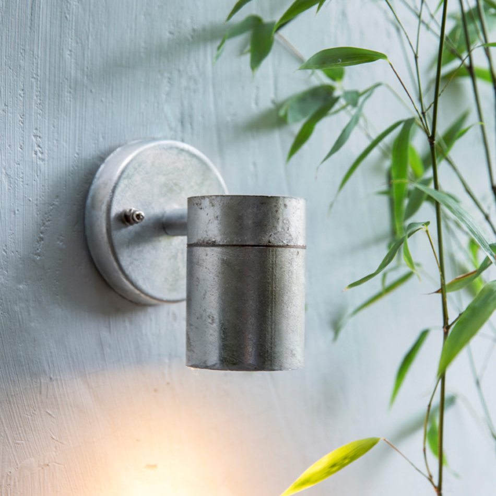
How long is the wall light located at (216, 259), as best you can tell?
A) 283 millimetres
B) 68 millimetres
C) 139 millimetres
C)

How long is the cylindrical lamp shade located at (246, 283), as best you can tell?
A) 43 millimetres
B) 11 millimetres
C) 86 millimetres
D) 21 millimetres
C)

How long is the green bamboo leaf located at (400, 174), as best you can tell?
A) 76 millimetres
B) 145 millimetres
A)

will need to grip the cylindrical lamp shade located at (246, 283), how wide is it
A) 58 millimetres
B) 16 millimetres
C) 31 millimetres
A)

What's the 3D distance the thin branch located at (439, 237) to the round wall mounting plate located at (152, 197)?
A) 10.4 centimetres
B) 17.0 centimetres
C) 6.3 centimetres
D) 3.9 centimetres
B)

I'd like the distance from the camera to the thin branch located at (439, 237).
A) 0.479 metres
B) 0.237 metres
A)

